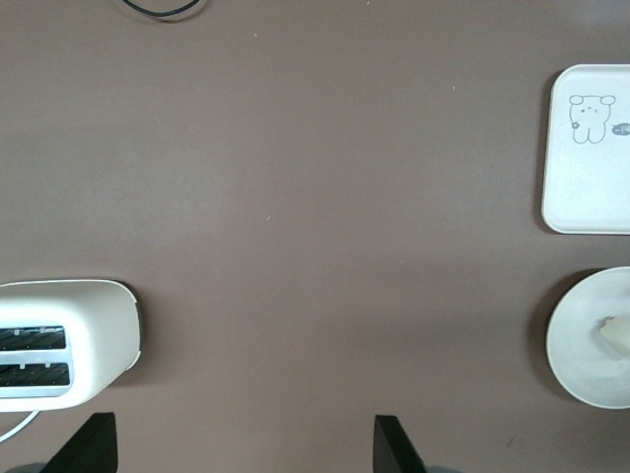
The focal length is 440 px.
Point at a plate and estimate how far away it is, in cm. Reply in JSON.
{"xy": [588, 367], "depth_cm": 62.1}
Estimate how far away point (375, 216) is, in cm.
61.0
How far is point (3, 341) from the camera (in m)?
0.510
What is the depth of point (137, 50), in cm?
59.4
